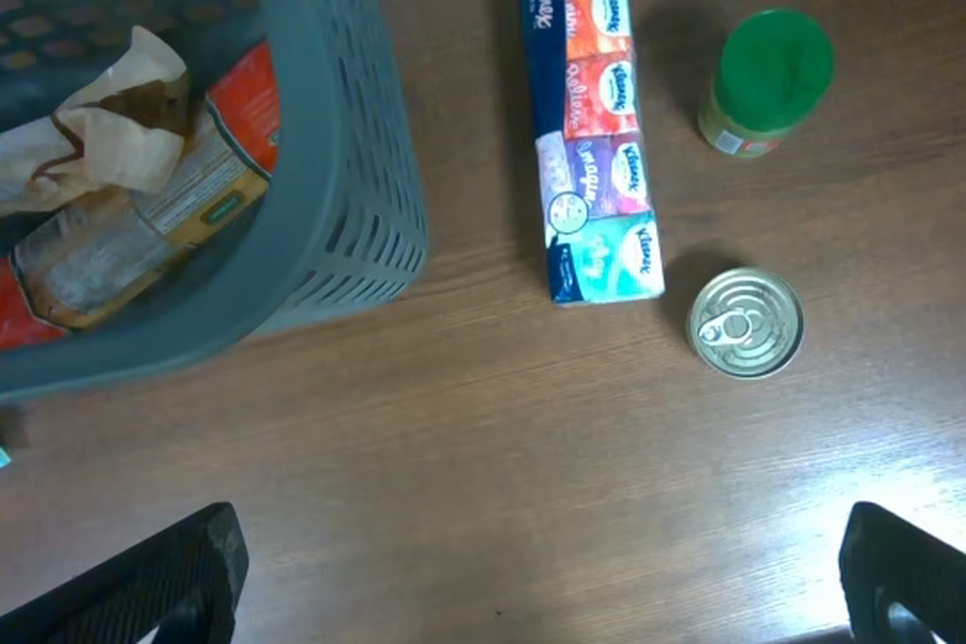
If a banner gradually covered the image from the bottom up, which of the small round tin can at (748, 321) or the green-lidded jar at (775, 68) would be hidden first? The small round tin can
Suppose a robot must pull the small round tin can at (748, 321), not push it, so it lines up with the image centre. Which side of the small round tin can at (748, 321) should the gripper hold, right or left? Left
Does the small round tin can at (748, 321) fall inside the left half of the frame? No
